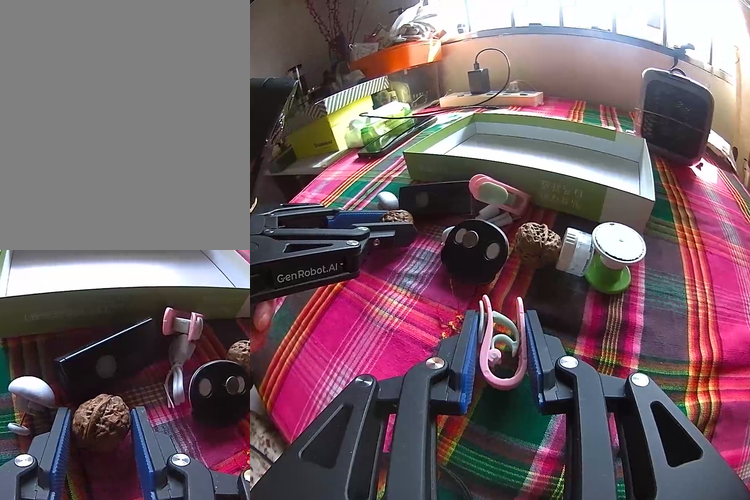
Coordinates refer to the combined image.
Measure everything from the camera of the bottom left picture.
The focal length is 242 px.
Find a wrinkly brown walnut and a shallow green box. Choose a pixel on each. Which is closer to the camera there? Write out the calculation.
Wrinkly brown walnut: pixel (100, 422), depth ≈ 10.8 cm
Shallow green box: pixel (121, 312), depth ≈ 16.8 cm
Compare the depths: 10.8 < 16.8
Closer to the camera: wrinkly brown walnut
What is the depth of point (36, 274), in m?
0.22
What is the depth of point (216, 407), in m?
0.13
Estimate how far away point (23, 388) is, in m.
0.12
